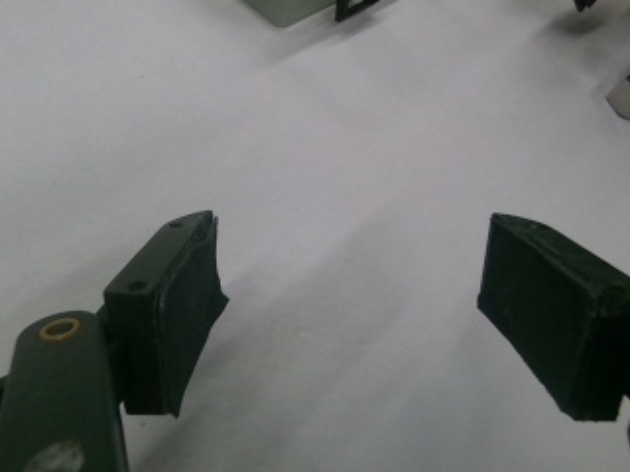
Quick one: the point at 461,384 or the point at 438,105, which is farther out from the camera?
Answer:
The point at 438,105.
In this photo, does the point at 388,433 lie less than 0.05 meters from the point the shot was taken from? Write 1 for yes and 0 for no.
Answer:
0
How far is the point at 6,105 from me, looking through this camera?
Answer:
0.137 meters.
What's the depth to the point at 323,115?
Answer:
0.163 meters.
Which has more distance from the camera: the point at 260,105 or the point at 158,333?
Answer:
The point at 260,105.
Roughly how far is the point at 6,105 from the point at 438,105 in the actual scene?
Answer:
0.158 meters.
Work out how far the point at 388,433 is from the point at 323,115.
Answer:
0.112 meters.
